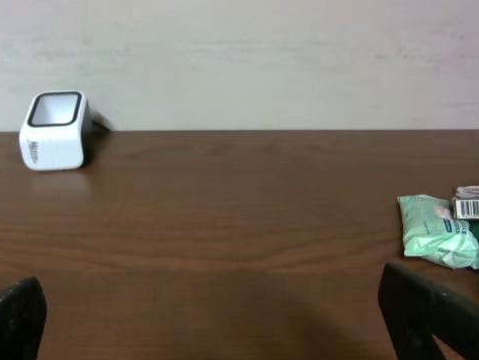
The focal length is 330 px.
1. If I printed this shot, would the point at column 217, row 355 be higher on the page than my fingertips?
no
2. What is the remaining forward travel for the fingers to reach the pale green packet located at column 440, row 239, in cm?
around 19.2 centimeters
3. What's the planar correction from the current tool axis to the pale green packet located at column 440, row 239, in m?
right by 0.227 meters / down by 0.111 meters
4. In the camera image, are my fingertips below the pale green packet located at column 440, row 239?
yes
